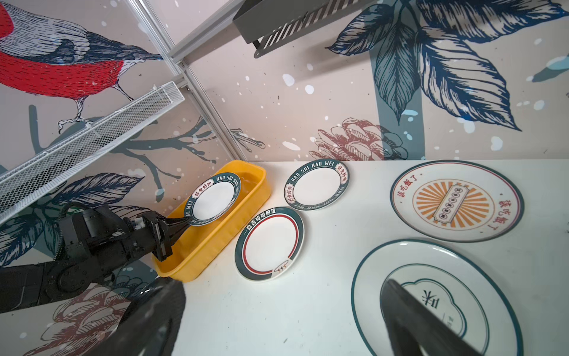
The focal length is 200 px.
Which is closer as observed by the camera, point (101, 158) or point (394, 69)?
point (394, 69)

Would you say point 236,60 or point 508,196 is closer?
point 508,196

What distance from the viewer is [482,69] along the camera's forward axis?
333 mm

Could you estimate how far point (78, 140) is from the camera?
0.452 meters

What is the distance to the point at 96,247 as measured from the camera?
1.221 ft

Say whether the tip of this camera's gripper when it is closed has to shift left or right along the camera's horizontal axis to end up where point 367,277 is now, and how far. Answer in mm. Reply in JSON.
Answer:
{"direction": "right", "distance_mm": 137}

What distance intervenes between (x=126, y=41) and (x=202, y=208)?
481 millimetres

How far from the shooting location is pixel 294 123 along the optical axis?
0.602 metres

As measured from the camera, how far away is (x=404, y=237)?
356 millimetres

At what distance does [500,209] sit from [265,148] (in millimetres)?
606

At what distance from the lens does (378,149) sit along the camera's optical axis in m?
0.517

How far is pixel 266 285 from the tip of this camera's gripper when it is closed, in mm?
346

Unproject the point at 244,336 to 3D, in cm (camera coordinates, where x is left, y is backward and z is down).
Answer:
(6.8, -34.9, 26.4)

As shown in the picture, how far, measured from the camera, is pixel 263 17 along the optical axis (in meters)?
0.280

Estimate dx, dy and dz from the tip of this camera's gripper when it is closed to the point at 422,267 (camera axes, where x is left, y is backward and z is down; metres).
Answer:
(-0.217, -0.215, 0.084)

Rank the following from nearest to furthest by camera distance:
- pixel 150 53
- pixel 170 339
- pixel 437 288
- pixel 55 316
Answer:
pixel 170 339 < pixel 437 288 < pixel 55 316 < pixel 150 53

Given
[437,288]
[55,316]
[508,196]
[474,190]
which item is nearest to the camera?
[437,288]

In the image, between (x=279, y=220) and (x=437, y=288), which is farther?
(x=279, y=220)

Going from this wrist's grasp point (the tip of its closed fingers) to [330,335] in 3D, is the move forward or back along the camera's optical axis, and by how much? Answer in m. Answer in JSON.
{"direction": "forward", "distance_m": 0.206}

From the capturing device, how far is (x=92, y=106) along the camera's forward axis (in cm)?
50.4

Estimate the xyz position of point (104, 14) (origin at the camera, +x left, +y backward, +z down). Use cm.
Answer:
(46.2, -51.3, -38.7)

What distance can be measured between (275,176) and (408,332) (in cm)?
59.7

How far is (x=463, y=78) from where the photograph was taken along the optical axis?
0.352 m

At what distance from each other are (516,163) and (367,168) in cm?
25.7

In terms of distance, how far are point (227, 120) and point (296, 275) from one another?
1.854 ft

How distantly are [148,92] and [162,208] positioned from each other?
1.061ft

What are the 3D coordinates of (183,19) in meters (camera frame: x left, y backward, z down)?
(0.273, -0.543, -0.397)
